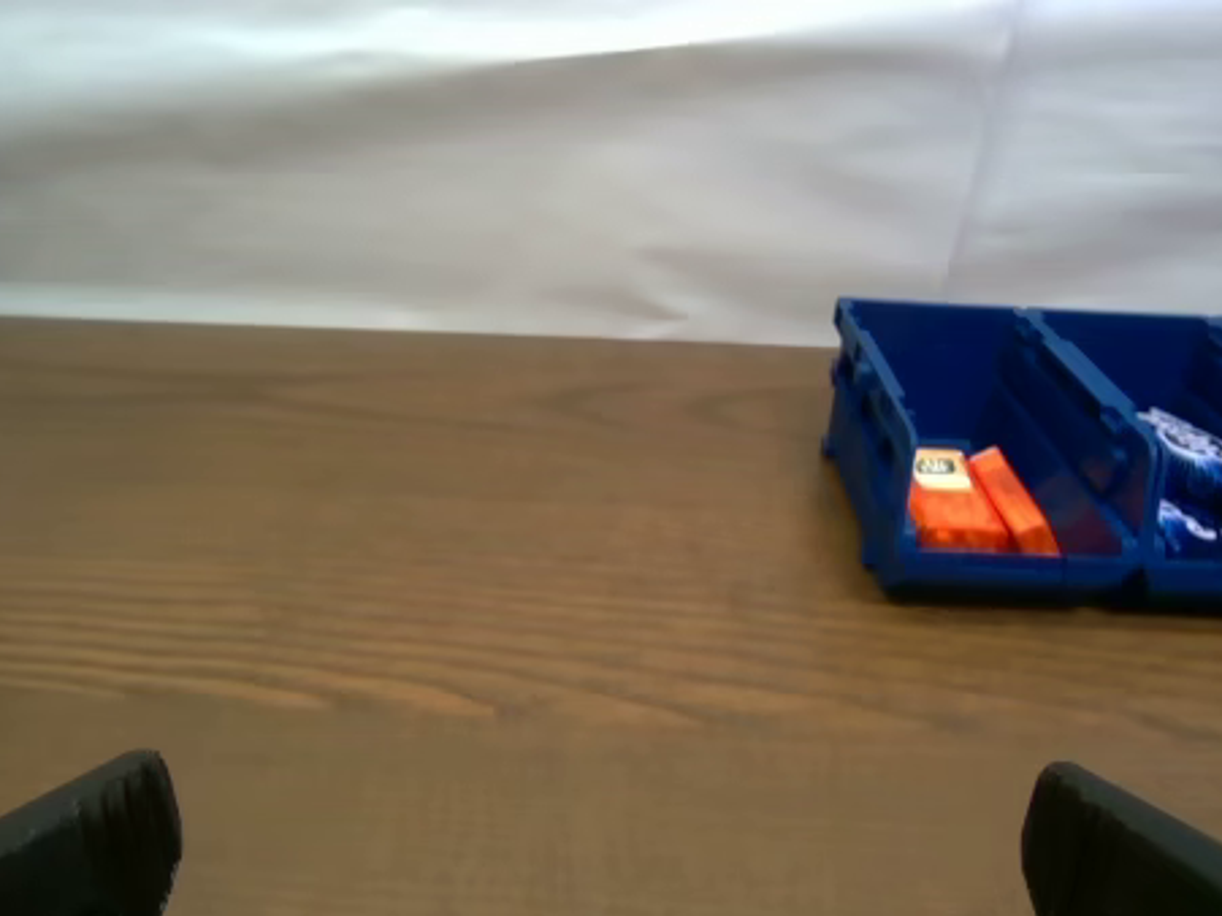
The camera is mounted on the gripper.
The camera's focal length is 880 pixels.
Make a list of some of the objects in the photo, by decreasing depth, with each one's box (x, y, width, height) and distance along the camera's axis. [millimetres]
- blue plastic bin: [824, 298, 330, 301], 470 mm
- orange box: [908, 447, 105, 106], 382 mm
- orange box: [967, 447, 92, 109], 377 mm

